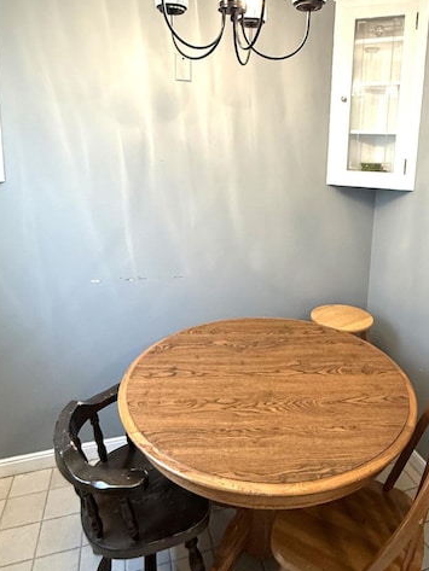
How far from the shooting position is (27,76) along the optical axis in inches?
65.3

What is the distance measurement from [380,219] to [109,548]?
72.0 inches

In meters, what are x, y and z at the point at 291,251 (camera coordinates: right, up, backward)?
(0.44, 0.21, -2.16)

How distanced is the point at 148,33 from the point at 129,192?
733 millimetres

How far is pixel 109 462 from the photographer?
1.49m

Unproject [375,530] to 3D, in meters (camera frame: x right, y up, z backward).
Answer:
(0.49, -0.71, -1.29)

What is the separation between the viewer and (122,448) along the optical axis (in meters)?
1.62

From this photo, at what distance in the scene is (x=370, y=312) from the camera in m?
2.33

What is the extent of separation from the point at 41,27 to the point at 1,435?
188 centimetres

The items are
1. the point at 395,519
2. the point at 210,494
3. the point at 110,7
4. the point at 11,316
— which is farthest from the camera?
the point at 11,316

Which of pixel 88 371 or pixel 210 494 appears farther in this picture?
pixel 88 371

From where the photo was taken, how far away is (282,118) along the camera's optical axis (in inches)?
74.7

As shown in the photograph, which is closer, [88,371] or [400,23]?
[400,23]

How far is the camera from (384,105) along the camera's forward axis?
1.84m

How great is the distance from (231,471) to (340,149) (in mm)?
1599

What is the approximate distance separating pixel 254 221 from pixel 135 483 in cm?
131

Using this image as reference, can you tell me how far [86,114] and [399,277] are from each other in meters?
1.75

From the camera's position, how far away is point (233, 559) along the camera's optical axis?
160cm

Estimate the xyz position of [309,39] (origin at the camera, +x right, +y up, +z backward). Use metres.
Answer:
(0.48, 1.24, -1.75)

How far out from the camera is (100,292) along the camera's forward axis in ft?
6.74

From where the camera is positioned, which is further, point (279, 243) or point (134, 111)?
point (279, 243)

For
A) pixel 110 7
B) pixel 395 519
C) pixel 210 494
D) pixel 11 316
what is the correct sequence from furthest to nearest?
pixel 11 316 > pixel 110 7 > pixel 395 519 > pixel 210 494

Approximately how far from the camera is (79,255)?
77.8 inches
